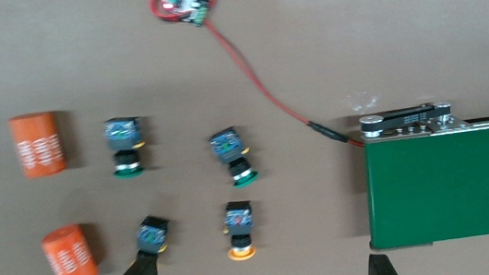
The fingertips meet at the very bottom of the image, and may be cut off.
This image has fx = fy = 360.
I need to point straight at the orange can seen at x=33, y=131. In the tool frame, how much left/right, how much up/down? left 30.9 cm and up 3.4 cm
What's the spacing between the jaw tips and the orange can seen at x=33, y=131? 42.1 cm
